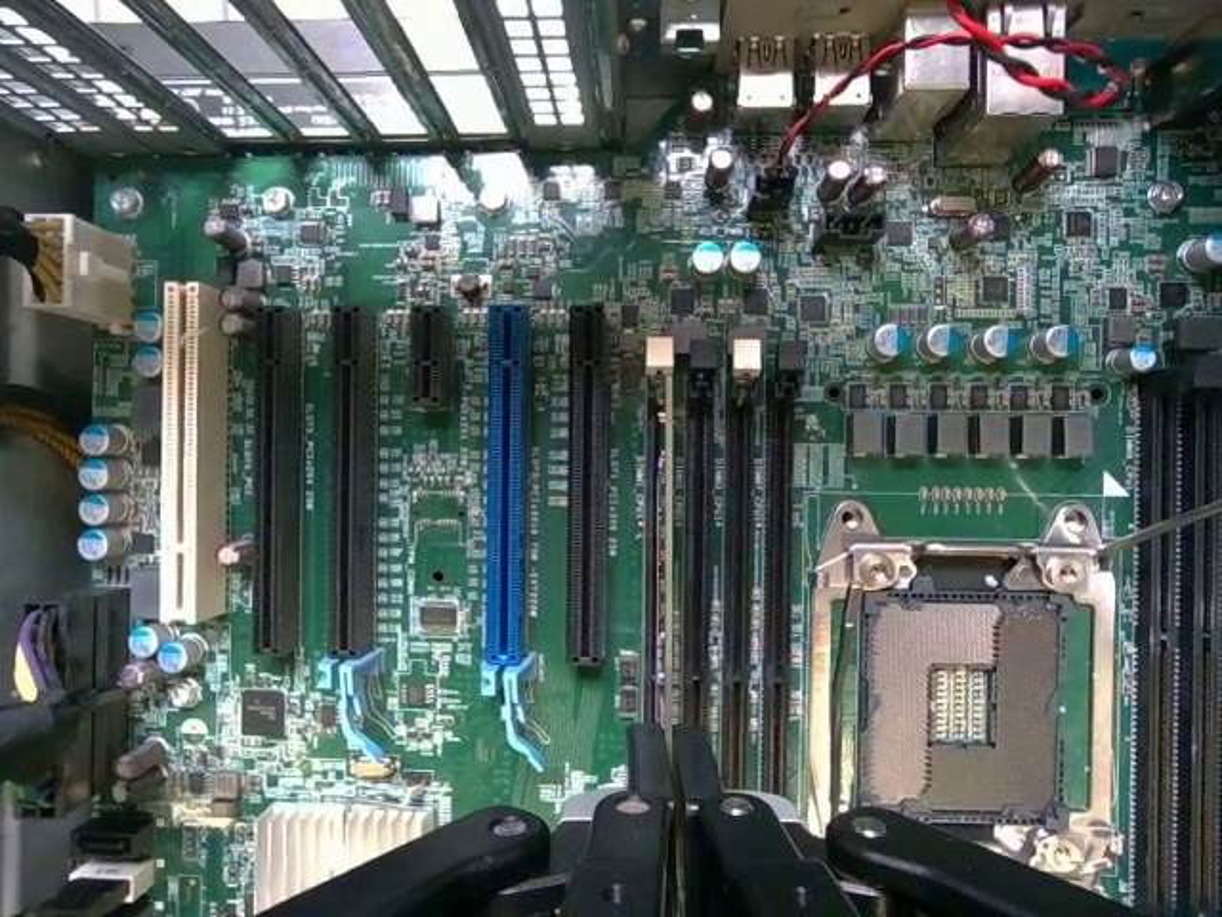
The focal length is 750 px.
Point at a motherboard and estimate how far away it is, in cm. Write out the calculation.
Pixel: (524, 457)
Opposite edges: (92, 528), (1170, 508)
Apparent span = √((1170 - 92)² + (528 - 508)²) = 1078 px
True span ≈ 28.0 cm
Depth = focal length × true span / apparent span = 750 × 28.0 / 1078 = 19.5 cm
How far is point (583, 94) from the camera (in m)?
0.17
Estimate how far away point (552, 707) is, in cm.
19.7
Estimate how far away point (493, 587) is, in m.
0.19
